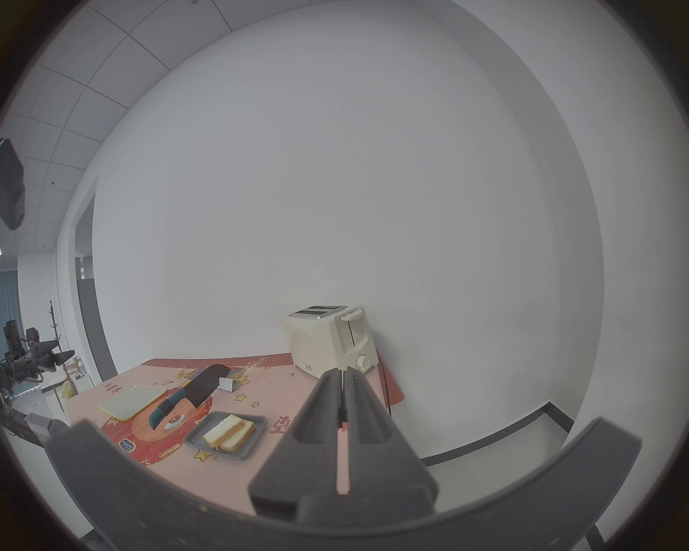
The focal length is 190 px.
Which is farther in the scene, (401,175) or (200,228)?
(200,228)

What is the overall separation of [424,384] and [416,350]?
0.147 meters

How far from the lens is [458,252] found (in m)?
0.559

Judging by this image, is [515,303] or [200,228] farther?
[200,228]

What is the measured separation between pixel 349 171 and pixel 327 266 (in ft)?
1.093

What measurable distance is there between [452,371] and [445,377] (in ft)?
0.115

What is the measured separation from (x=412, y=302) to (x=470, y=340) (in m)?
0.268

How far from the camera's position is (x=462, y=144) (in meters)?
0.538

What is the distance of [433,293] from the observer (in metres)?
0.573

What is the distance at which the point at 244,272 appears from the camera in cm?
63.6

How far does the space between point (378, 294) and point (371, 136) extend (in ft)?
1.842

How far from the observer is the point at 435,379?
578 mm

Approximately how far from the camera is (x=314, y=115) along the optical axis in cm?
58.7

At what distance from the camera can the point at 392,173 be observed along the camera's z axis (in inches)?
22.50

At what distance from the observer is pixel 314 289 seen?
614 mm

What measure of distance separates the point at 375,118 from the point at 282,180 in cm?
42.0

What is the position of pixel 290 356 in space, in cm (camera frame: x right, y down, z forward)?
(-18.3, 27.7, 59.6)

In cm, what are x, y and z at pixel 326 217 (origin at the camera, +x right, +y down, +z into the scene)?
(-6.1, -19.2, 60.2)

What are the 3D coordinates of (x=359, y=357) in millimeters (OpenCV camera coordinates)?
(35, 184, 396)

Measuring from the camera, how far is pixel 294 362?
0.518 meters
